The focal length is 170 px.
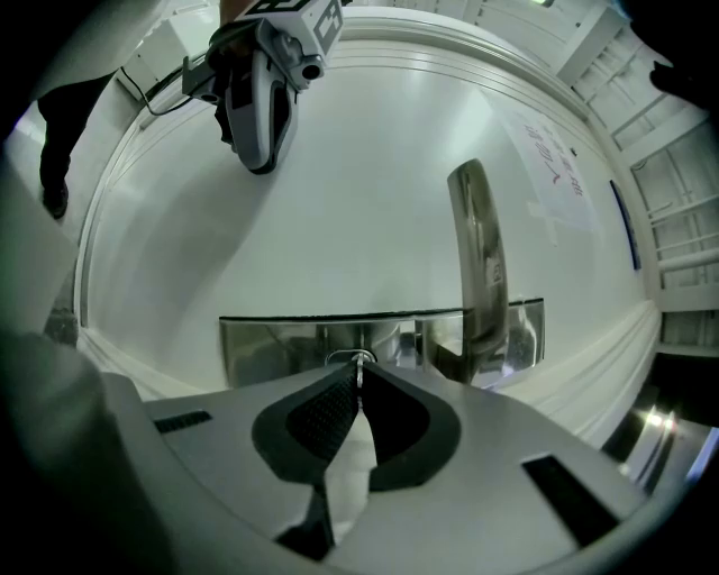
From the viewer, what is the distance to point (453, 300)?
0.133m

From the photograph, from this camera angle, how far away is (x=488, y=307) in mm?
71

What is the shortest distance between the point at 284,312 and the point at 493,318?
14.1cm

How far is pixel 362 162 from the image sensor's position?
14.5 centimetres

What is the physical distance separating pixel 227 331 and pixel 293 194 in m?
0.140

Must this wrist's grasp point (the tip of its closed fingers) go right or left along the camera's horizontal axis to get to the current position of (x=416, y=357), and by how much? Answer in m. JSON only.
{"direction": "right", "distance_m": 0.047}

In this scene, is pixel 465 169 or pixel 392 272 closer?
pixel 465 169

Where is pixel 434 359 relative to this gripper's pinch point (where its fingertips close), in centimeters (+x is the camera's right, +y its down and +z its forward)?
(6.0, 0.4, 0.8)

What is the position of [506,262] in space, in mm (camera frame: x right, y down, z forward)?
(140, -21, 136)

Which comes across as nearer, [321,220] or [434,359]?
[434,359]

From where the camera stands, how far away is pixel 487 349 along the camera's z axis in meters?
0.068

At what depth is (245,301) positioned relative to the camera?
13.3 cm

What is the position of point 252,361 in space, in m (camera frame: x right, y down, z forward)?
(-0.092, 0.065, 0.120)

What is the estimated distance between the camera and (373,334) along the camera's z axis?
0.397 ft

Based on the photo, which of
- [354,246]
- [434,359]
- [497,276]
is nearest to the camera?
[497,276]

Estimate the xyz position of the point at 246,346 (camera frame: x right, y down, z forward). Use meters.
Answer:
(-0.098, 0.053, 0.123)

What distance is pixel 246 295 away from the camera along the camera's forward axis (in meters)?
0.134

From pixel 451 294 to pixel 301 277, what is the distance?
12.6 cm

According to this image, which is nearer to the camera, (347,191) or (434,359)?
(434,359)

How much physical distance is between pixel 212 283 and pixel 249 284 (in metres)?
0.046

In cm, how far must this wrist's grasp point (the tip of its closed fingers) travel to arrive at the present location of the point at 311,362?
3.4

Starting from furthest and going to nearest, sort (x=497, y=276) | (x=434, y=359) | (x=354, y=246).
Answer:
(x=354, y=246) → (x=434, y=359) → (x=497, y=276)

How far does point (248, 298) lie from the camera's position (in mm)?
134

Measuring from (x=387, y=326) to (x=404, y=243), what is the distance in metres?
0.070

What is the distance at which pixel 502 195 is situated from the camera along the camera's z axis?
0.142 m

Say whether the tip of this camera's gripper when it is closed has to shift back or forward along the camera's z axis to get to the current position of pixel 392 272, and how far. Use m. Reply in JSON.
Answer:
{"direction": "forward", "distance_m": 0.030}

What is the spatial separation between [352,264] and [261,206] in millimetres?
107
